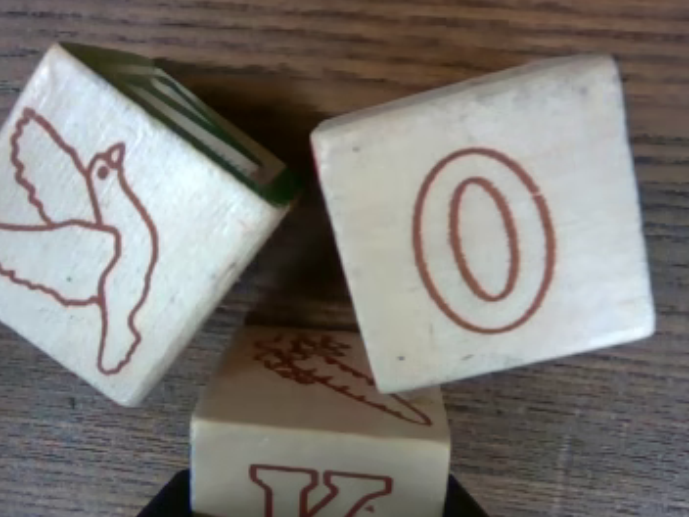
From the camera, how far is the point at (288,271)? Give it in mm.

roughly 98 mm

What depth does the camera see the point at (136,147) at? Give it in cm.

roughly 6.3 cm

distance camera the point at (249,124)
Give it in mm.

roughly 92 mm

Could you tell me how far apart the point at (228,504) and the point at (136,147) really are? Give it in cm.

roughly 4.2 cm

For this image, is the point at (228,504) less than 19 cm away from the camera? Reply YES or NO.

YES

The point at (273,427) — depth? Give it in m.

roughly 0.072 m

